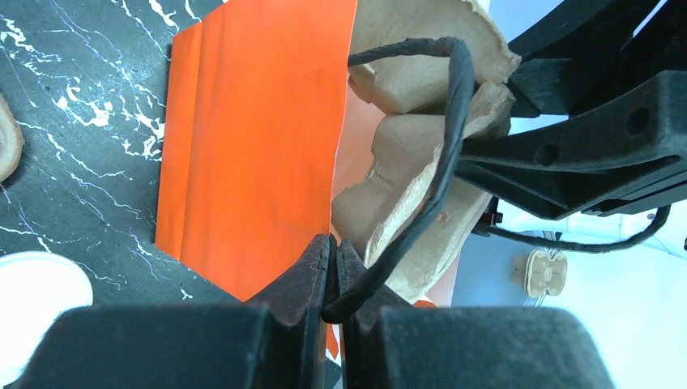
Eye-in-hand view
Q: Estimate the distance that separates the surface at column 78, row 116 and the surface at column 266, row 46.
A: 227 millimetres
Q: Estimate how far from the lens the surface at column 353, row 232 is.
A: 148 millimetres
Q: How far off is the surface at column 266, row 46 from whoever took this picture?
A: 192 millimetres
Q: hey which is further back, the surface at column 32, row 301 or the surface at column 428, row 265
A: The surface at column 32, row 301
